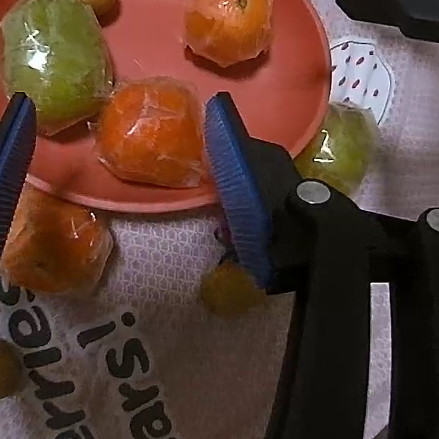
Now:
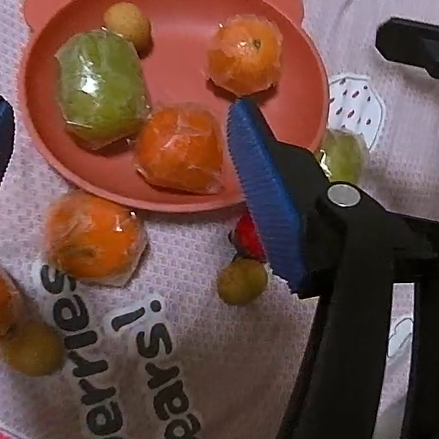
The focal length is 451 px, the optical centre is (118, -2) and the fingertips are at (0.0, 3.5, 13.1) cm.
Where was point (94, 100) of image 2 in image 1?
[42, 77]
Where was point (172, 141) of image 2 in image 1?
[137, 126]
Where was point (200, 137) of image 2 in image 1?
[172, 120]
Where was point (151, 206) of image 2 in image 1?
[114, 205]
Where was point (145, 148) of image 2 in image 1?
[108, 134]
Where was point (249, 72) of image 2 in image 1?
[233, 37]
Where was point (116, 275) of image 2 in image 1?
[79, 284]
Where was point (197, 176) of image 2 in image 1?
[169, 168]
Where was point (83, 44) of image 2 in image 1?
[29, 9]
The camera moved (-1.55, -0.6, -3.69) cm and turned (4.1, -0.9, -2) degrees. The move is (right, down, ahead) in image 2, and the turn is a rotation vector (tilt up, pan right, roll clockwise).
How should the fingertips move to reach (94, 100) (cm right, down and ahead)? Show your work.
Match in image 1: (42, 77)
Lens distortion: small
With the camera's turn undone = (42, 77) rotated by (-4.1, 0.9, 2) degrees = (45, 108)
Parallax in x = 45 - 94 = -49 px
Pixels from centre = 45 - 118 = -73 px
Depth = (focal length * move right - pixels from centre * move ahead) / parallax = (451 * (-1.55) - (-73) * (-3.69)) / (-49) = (-699.05 - 269.37) / (-49) = -968.42 / (-49) = 19.8 cm
Right of the camera = (x - centre x) * depth / focal length = (94 - 118) * 19.8 / 451 = -1.1 cm
Down from the camera = (y - centre y) * depth / focal length = (100 - (-2)) * 19.8 / 451 = 4.5 cm
Offset = (right, down, depth) - fingertips = (-1.1, 4.5, 19.8) - (0.0, 3.5, 13.1) = (-1.1, 1.0, 6.7) cm
Is that point where the fingertips would close? no
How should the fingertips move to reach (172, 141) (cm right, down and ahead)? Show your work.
Match in image 1: (137, 126)
Lens distortion: small
With the camera's turn undone = (137, 126) rotated by (-4.1, 0.9, 2) degrees = (139, 162)
Parallax in x = 139 - 172 = -33 px
Pixels from centre = 139 - 118 = 21 px
Depth = (focal length * move right - pixels from centre * move ahead) / parallax = (451 * (-1.55) - 21 * (-3.69)) / (-33) = (-699.05 - (-77.49)) / (-33) = -621.56 / (-33) = 18.8 cm
Right of the camera ≈ 2.3 cm
Down from the camera ≈ 6.2 cm
Offset = (right, down, depth) - fingertips = (2.3, 6.2, 18.8) - (0.0, 3.5, 13.1) = (2.3, 2.7, 5.7) cm
Is that point where the fingertips would close? no
